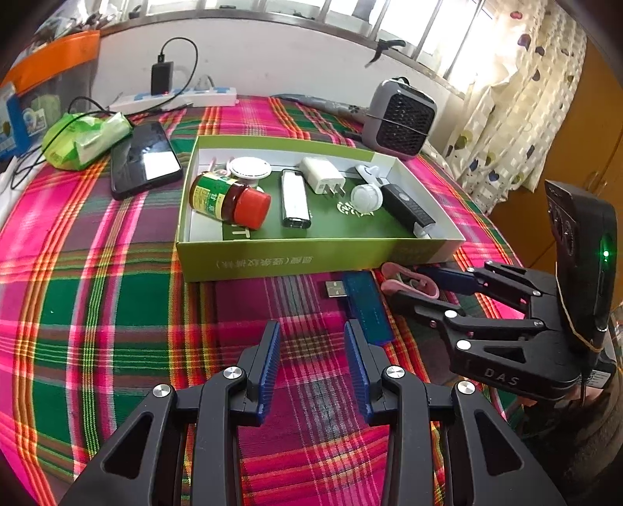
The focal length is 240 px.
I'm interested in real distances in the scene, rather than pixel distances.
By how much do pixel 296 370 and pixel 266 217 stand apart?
11.8 centimetres

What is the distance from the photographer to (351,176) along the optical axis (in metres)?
0.268

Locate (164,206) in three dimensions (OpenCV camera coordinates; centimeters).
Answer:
(-12.1, -4.8, 16.8)

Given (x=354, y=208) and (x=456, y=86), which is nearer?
(x=354, y=208)

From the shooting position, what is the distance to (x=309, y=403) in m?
0.113

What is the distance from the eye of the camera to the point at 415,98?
280 millimetres

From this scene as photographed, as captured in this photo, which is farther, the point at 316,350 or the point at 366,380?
the point at 316,350

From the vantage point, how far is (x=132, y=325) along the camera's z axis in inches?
4.25

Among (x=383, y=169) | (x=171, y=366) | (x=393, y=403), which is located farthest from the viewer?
(x=383, y=169)

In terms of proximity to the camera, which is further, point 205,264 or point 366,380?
point 205,264

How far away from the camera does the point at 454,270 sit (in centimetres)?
16.8

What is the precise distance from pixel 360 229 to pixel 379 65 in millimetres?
538

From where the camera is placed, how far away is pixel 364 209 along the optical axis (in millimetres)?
220

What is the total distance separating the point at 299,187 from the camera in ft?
0.682

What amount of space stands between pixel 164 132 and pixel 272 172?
16.0 cm

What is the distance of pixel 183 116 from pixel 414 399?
0.431m

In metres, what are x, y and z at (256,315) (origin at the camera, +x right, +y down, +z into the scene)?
(-0.032, 0.030, 0.137)

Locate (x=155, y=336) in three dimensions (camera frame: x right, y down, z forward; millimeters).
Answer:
(-87, 40, 110)

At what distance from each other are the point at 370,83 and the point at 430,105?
280 mm

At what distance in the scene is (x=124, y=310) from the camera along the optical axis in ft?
0.365

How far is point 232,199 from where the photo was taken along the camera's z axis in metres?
0.151

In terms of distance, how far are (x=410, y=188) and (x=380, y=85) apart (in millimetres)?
187

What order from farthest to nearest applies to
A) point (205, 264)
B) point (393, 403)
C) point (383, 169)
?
1. point (383, 169)
2. point (205, 264)
3. point (393, 403)
